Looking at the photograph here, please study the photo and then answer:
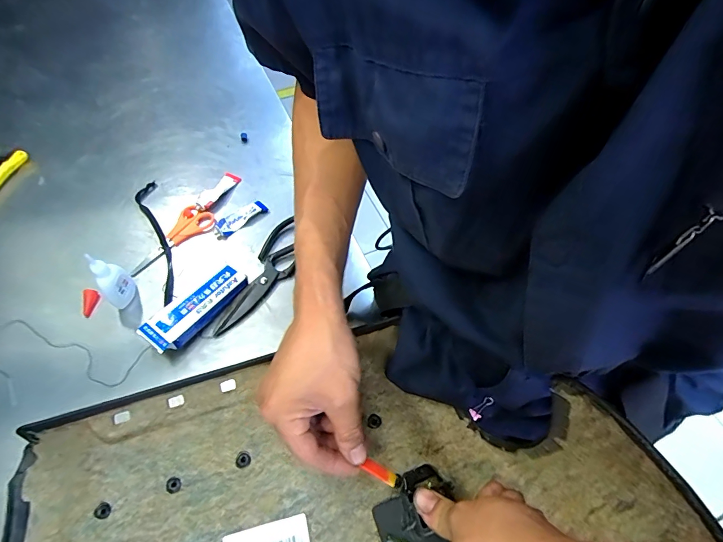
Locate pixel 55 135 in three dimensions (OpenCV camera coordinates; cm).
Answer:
(-51.5, -22.8, 65.0)

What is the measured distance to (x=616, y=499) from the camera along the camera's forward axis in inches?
10.66

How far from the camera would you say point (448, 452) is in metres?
0.37

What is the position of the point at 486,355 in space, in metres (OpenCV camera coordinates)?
(0.110, 0.075, 0.352)

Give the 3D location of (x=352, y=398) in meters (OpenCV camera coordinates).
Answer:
(-0.007, 0.096, 0.296)

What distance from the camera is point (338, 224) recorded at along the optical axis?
344 mm

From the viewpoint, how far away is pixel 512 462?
1.161 ft

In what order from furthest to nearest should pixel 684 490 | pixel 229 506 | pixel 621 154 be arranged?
pixel 229 506, pixel 684 490, pixel 621 154

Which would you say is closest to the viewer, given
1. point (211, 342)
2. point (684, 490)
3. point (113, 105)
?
point (684, 490)

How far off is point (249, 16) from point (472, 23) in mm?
208

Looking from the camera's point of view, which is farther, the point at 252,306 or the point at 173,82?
the point at 173,82

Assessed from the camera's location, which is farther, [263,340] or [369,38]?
[263,340]

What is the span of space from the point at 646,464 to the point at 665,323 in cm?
8.4

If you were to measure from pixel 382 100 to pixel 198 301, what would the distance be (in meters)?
0.33

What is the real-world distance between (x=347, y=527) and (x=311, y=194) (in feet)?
0.93

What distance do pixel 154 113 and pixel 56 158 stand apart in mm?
169

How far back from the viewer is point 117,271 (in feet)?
1.45

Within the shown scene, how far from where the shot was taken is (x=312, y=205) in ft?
1.12

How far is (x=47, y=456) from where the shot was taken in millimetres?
359

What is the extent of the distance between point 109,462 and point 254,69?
0.69m

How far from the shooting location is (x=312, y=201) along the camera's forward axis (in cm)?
34.3

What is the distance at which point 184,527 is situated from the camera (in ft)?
1.05

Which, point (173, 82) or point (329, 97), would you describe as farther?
point (173, 82)
